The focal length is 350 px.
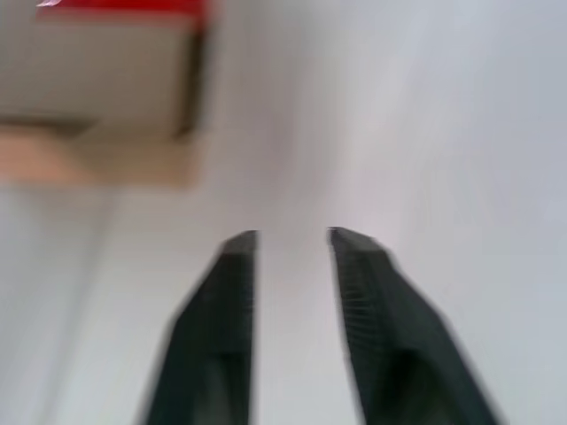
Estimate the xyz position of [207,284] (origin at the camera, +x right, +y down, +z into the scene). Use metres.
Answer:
(-0.014, 0.015, 0.071)

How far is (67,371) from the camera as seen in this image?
150 millimetres

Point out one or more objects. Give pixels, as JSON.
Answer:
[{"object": "box", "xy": [97, 88]}]

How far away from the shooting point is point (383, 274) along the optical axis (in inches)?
2.73

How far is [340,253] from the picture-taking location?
0.088 m

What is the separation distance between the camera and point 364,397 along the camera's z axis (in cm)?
6.9

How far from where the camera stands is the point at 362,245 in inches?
3.07

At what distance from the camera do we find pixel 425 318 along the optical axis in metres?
0.063

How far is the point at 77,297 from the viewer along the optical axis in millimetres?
158

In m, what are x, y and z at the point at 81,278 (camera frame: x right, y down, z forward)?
(-0.090, 0.031, 0.160)

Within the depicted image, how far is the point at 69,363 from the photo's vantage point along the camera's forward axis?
15.0 centimetres
